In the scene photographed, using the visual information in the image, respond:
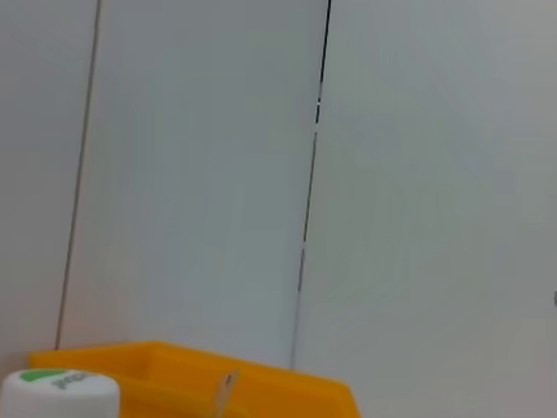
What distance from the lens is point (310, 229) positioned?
3.127 feet

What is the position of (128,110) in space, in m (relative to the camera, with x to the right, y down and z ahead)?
(-0.124, -0.082, 0.645)

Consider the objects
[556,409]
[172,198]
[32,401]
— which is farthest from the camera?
[556,409]

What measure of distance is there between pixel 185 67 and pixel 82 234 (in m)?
0.193

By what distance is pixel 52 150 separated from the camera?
0.572 meters

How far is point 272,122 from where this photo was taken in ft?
2.825

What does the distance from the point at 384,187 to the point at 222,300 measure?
245 millimetres

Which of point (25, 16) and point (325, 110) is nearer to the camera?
point (25, 16)

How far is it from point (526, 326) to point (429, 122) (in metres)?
0.243

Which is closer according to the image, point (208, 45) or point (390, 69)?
point (208, 45)

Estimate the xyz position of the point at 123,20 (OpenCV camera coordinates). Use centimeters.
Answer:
(-12.6, -15.3, 62.8)

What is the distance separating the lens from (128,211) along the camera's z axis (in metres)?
0.657

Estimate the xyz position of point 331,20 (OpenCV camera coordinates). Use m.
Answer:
(0.065, -0.231, 0.959)

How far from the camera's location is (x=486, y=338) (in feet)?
2.831

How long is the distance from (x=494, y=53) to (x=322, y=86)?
20.1 centimetres

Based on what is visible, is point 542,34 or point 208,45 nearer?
point 208,45

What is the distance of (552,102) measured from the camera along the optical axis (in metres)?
0.851

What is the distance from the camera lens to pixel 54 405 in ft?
0.673

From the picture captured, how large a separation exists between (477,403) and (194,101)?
441 mm

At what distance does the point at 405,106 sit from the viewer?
0.916 metres

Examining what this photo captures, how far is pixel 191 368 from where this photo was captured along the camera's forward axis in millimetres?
637

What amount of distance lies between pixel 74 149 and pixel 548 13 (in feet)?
1.780

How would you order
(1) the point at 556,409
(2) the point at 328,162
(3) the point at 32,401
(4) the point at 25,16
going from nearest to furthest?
1. (3) the point at 32,401
2. (4) the point at 25,16
3. (1) the point at 556,409
4. (2) the point at 328,162
